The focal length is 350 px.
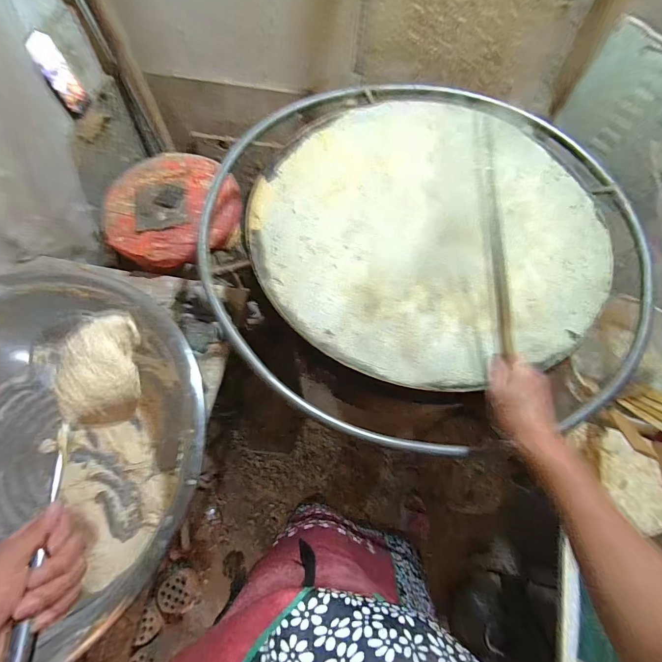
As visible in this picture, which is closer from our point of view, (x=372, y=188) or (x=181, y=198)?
(x=372, y=188)

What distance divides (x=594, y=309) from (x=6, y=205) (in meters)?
1.212

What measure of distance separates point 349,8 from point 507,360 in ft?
2.758

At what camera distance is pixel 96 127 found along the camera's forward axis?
3.090 ft

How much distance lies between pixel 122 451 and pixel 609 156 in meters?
1.272

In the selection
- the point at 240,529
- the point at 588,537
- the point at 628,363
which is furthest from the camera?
the point at 240,529

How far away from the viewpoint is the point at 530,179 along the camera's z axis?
672 millimetres

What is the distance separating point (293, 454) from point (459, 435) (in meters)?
0.582

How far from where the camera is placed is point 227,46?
3.135ft

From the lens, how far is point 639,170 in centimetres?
81.1

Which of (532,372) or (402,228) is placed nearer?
(532,372)

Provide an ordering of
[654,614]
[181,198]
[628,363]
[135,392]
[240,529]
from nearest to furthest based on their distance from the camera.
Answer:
[654,614] → [135,392] → [628,363] → [181,198] → [240,529]

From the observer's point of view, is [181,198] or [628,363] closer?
[628,363]

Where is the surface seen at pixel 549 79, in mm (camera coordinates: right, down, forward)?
(502, -579, 802)

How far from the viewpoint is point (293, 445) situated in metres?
1.283

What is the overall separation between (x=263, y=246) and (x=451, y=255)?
320 millimetres

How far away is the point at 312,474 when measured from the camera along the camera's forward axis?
1.258 meters

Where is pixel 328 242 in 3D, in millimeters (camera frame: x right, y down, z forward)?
(-6, -156, 608)

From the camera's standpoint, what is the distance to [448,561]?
111.9 cm

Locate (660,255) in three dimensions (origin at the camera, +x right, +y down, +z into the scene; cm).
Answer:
(79.5, -18.3, 84.2)

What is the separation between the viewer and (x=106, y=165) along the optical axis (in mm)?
999

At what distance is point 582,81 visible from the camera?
817 mm

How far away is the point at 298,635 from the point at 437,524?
108.5 cm
